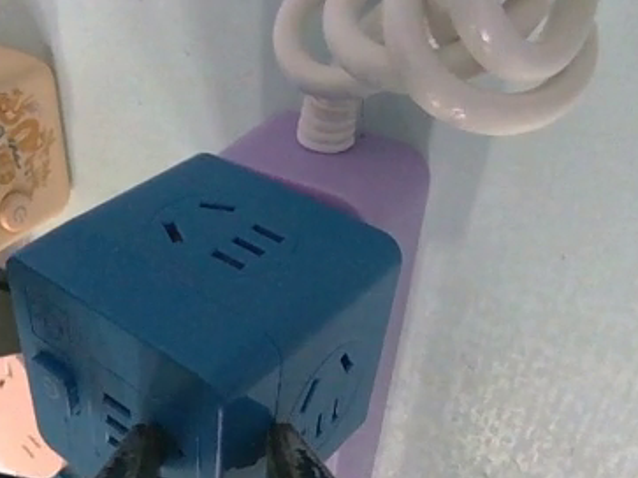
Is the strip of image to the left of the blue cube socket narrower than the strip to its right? Yes.
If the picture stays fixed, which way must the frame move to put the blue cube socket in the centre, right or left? Left.
